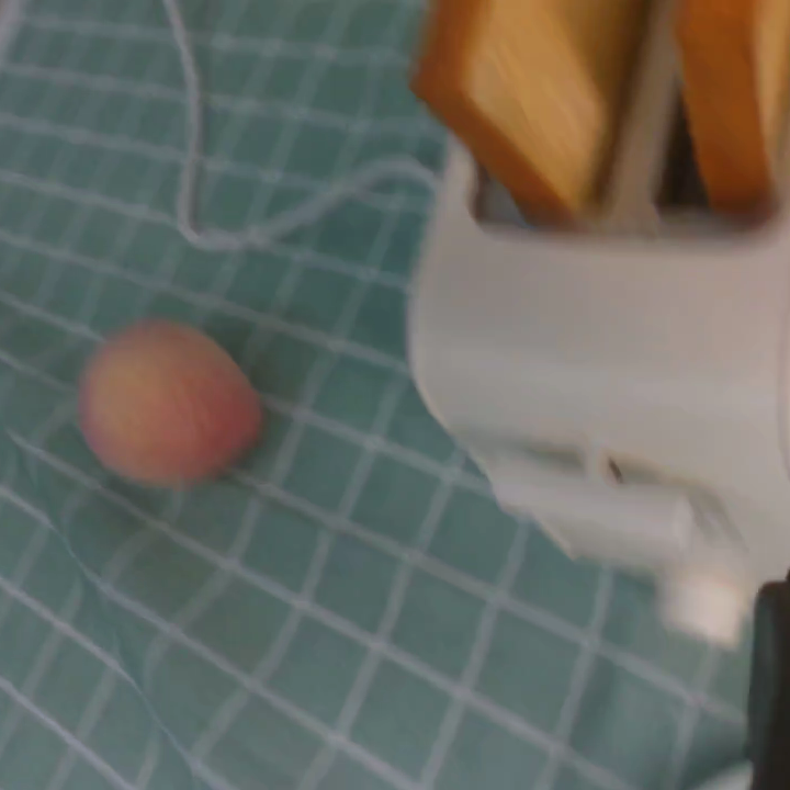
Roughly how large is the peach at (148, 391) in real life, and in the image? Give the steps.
Real size ≈ 8.6 cm
Edges: (102, 345), (224, 467)
Size in the image = √((224 − 102)² + (467 − 345)²) = 173 px
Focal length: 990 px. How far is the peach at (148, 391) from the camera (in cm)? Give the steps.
Depth = focal length × real size / size in the image = 990 × 8.6 / 173 = 49.2 cm
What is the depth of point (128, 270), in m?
0.642
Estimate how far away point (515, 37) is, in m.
0.243
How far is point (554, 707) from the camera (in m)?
0.401
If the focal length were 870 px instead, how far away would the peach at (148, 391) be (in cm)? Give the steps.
Depth = focal length × real size / size in the image = 870 × 8.6 / 173 = 43.2 cm
